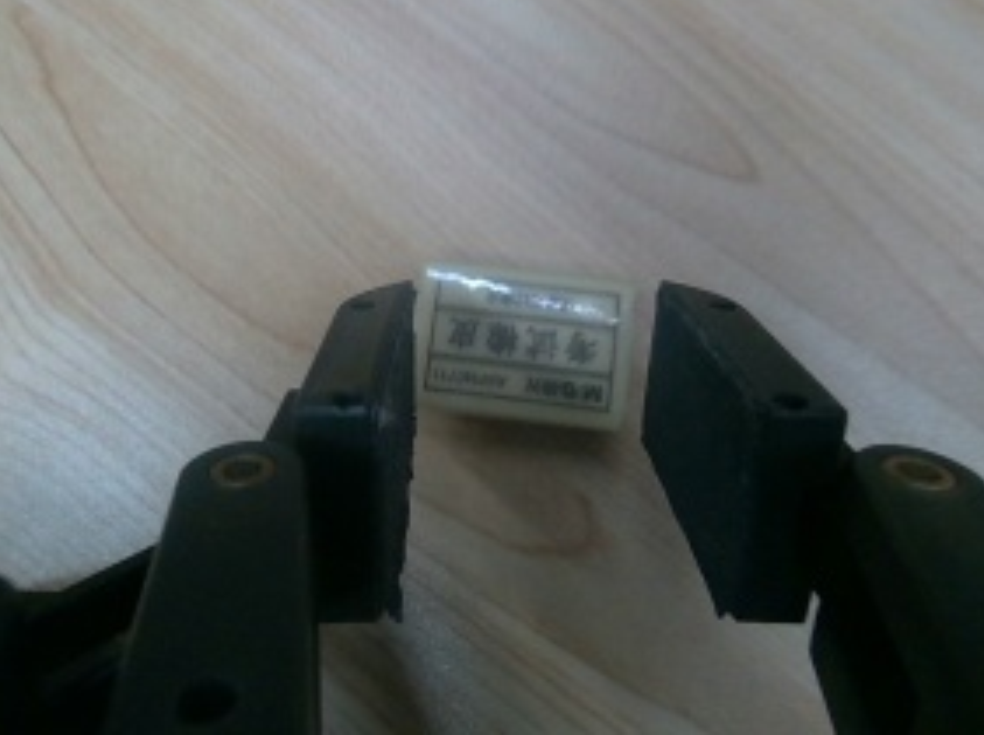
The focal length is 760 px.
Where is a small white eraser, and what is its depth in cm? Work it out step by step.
Position in the image: (523, 334)
Edges: (514, 419), (530, 273)
Apparent size = sqrt((530 - 514)^2 + (419 - 273)^2) = 147 px
True size: about 2.2 cm
Depth = focal length * true size / apparent size = 760 * 2.2 / 147 = 11.4 cm
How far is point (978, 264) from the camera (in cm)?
12.2
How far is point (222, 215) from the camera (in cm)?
13.1
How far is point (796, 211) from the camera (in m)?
0.126
